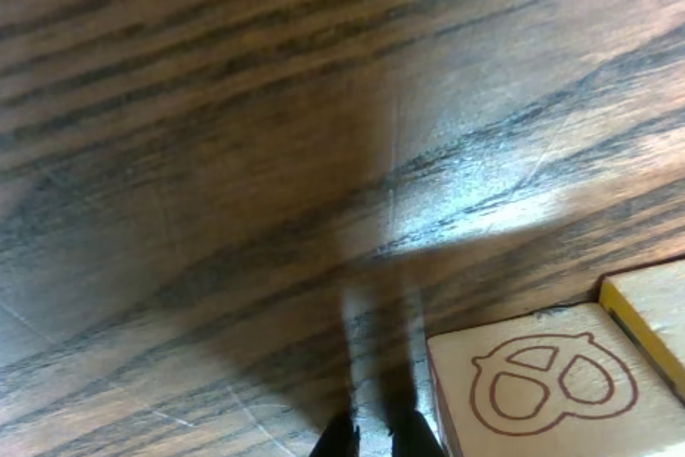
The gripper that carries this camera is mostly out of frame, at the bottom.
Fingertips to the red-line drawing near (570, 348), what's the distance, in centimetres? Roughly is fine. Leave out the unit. 4
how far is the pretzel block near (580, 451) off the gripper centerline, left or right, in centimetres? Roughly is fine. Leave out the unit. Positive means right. +3
